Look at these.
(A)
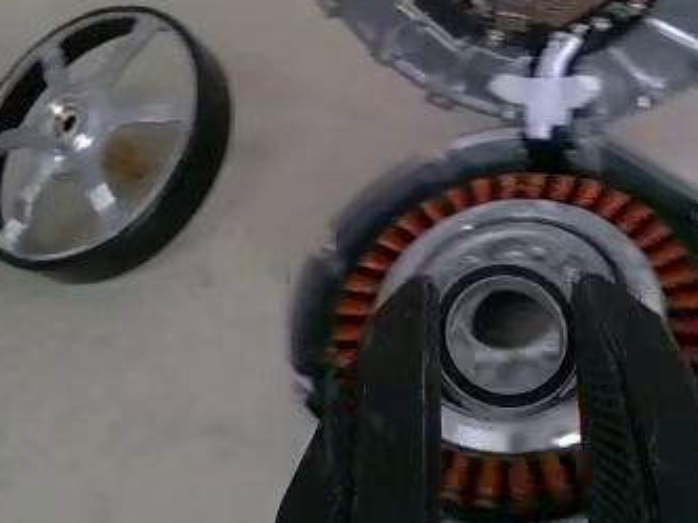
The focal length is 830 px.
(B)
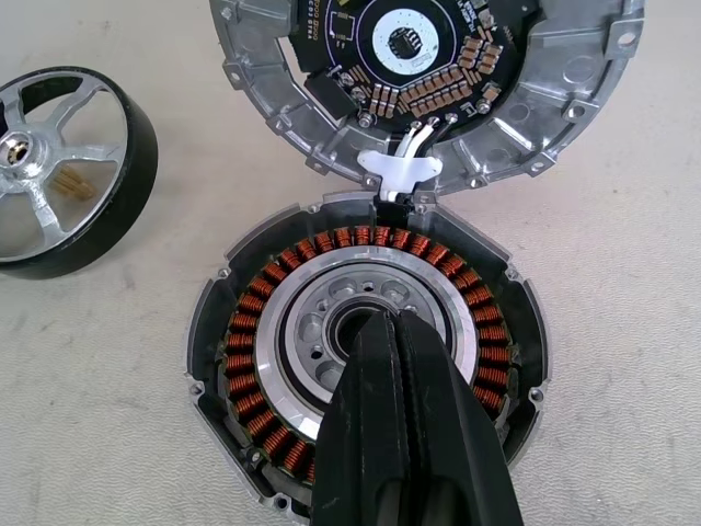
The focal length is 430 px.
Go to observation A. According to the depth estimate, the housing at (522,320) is 16.7 cm from the camera.
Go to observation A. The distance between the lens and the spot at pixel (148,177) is 25.1 cm.
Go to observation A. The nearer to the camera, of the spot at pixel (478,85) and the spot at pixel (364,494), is the spot at pixel (364,494).
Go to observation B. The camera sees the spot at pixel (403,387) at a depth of 7.3 cm.
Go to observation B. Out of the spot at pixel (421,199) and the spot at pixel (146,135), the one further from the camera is the spot at pixel (146,135).
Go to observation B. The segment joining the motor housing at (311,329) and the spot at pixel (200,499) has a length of 5.6 cm.
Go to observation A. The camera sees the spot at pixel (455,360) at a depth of 16.5 cm.
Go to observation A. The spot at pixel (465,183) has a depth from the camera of 18.9 cm.
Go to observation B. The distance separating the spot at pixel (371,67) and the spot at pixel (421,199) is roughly 4.2 cm.
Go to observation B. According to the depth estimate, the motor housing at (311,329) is 11.9 cm from the camera.
